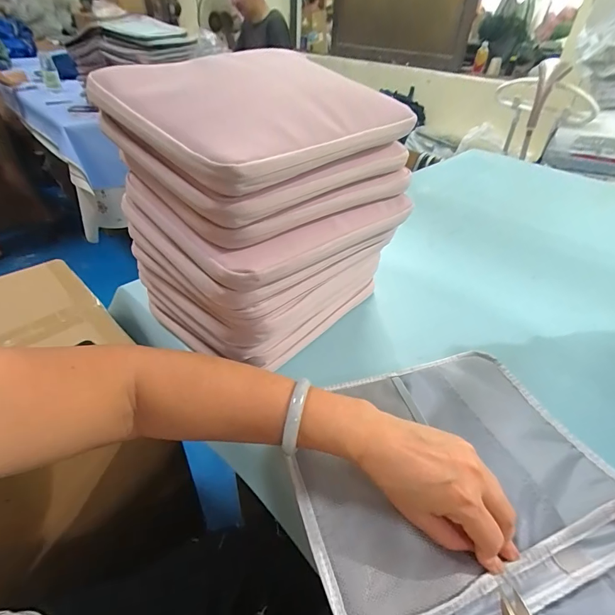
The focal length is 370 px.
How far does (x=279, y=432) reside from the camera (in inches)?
12.18

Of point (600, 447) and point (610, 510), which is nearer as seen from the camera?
point (610, 510)

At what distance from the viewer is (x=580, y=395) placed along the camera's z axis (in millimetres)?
465

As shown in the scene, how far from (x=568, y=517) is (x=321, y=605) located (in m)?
0.308

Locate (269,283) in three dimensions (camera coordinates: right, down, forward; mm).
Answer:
(-35, -22, 344)

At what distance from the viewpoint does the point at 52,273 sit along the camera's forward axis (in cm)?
61.0

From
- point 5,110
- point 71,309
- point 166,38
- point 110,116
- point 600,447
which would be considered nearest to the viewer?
point 110,116

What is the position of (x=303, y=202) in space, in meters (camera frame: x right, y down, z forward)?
(-0.004, -0.096, 0.342)

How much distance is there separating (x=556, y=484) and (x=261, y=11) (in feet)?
7.432

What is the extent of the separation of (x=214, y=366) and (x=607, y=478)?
372 millimetres

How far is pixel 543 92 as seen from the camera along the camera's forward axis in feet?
4.932

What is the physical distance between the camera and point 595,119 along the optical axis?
1466mm

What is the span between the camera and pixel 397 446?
296 mm

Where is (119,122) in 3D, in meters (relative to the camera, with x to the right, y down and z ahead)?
(-0.158, -0.156, 0.315)

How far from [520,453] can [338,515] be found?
0.637 ft

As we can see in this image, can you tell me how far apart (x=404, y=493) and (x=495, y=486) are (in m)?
0.069

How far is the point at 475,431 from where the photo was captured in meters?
0.385

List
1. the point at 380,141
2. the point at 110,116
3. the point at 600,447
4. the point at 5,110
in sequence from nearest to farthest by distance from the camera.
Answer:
1. the point at 110,116
2. the point at 380,141
3. the point at 600,447
4. the point at 5,110

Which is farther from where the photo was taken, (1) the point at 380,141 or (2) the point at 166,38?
(2) the point at 166,38

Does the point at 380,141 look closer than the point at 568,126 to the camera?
Yes

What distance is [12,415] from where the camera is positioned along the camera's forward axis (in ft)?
0.735

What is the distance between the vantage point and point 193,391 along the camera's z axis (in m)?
0.304

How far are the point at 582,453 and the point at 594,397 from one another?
127 millimetres
